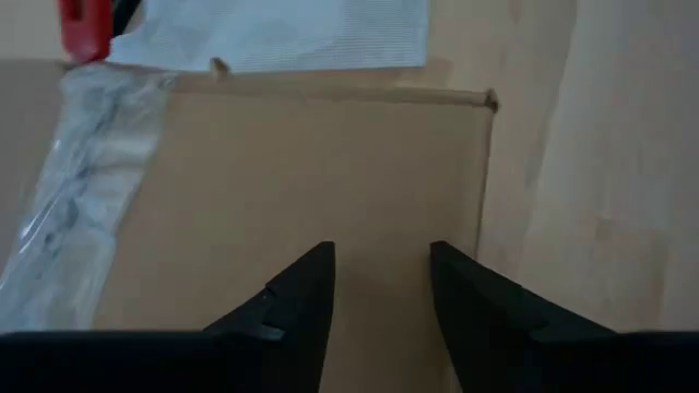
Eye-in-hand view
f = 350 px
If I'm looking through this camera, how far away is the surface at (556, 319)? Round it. The surface at (556, 319) sits about 6 cm away.
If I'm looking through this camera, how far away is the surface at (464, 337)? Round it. The surface at (464, 337) sits about 8 cm away.
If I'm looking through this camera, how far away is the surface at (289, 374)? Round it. The surface at (289, 374) sits about 6 cm away.
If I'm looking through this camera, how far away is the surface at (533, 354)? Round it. The surface at (533, 354) sits about 6 cm away.
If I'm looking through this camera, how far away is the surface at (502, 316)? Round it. The surface at (502, 316) sits about 7 cm away.
